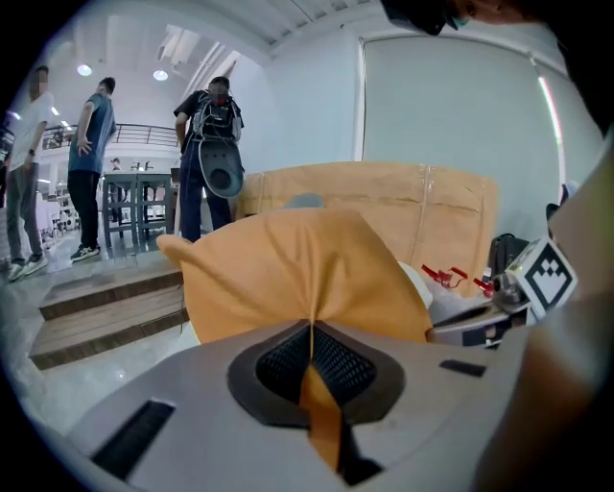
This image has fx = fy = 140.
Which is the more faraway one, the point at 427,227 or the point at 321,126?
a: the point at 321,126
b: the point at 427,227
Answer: a
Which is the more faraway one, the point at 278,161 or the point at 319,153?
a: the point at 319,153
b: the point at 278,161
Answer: b
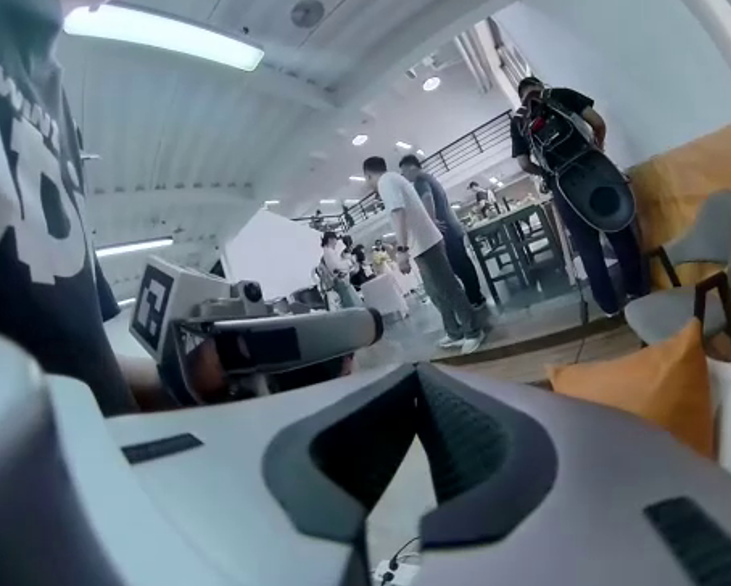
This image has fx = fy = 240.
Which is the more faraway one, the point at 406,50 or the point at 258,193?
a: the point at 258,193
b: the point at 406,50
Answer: a
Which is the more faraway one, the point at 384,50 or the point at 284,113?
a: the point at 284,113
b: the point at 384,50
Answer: a
